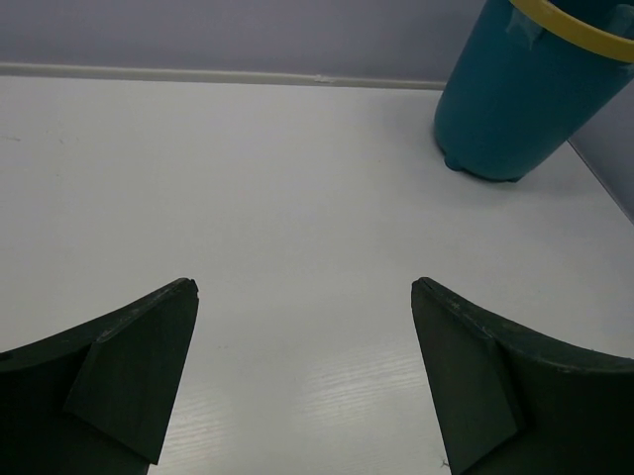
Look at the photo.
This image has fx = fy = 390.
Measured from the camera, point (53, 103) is 22 inches away.
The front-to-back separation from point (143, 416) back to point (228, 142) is 19 inches.
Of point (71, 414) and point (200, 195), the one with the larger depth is point (200, 195).
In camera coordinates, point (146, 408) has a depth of 4 inches.
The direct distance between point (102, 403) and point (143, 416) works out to 1 inch.
